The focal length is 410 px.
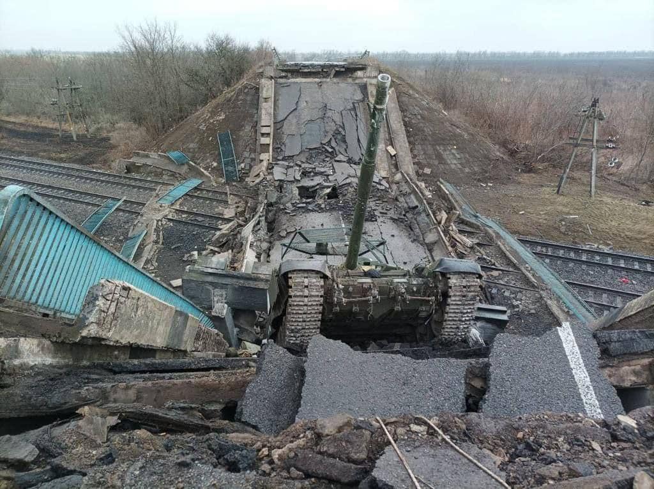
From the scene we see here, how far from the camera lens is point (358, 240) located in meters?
5.89

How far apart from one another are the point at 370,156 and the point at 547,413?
3147 millimetres

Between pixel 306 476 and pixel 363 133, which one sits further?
pixel 363 133

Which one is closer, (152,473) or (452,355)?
(152,473)

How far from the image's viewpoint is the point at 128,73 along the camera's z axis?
2891 cm

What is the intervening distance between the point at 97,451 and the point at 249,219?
10.7 m

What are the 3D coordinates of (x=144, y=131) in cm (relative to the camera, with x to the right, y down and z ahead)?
(-1071, -664, 2386)

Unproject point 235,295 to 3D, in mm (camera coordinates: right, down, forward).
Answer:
(-1723, 962, 7719)

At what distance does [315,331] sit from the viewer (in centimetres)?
563

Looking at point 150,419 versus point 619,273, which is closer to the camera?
point 150,419

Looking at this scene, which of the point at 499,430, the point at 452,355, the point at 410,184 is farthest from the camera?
the point at 410,184

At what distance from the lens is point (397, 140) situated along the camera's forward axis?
1753cm

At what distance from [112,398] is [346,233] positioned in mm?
6870

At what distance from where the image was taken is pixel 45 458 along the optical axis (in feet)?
8.69

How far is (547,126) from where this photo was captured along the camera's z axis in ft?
75.1

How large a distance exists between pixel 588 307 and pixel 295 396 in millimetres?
8859

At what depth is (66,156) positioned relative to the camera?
20.9 metres

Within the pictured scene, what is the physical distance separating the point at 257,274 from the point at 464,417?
5.39 m

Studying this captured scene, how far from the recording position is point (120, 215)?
13.9 meters

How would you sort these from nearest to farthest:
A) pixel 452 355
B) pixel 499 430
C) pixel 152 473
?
pixel 152 473
pixel 499 430
pixel 452 355

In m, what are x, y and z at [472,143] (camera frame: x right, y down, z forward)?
(7.21, -4.99, 20.23)

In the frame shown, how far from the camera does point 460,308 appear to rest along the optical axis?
5.80 meters

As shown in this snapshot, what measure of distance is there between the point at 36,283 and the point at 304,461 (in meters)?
3.20
